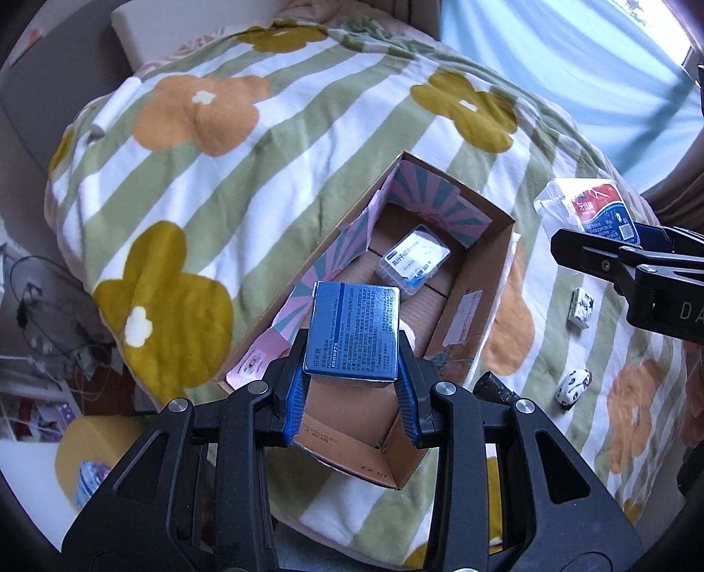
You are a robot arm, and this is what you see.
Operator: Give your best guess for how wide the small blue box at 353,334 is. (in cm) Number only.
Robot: 3.3
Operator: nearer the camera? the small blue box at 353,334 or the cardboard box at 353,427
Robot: small blue box
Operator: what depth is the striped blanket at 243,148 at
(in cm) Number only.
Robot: 36.6
